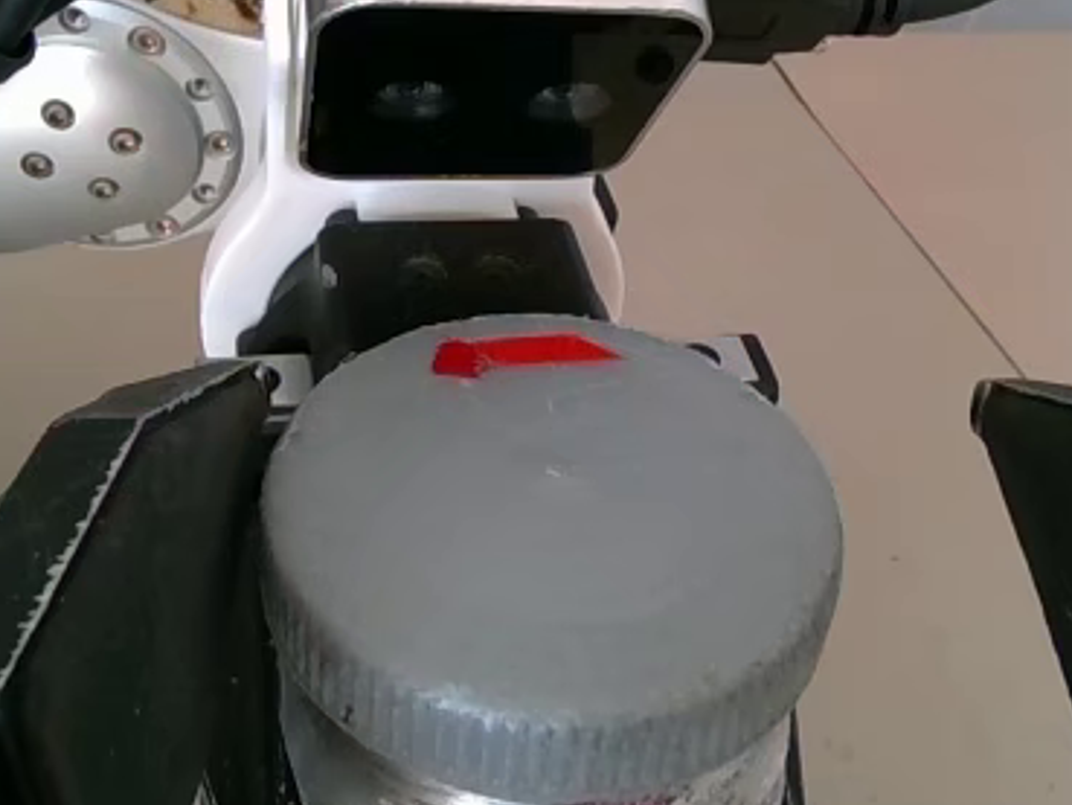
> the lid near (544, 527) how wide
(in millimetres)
approximately 43 millimetres
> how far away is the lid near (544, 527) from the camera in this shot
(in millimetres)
approximately 87 millimetres
